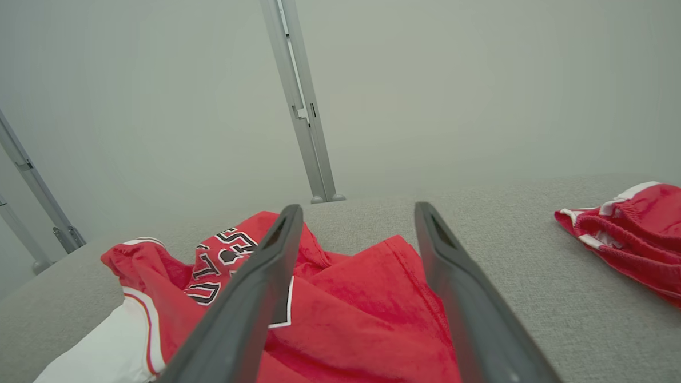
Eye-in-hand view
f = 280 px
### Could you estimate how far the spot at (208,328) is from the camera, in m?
Roughly 0.063m.

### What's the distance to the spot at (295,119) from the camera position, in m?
The depth is 0.748m.

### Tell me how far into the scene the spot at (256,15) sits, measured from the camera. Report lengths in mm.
Looks like 652mm.

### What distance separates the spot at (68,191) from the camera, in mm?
It's 998mm away.

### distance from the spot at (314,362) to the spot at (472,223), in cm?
Roughly 24.7cm in a straight line.

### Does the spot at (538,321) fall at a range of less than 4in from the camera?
No

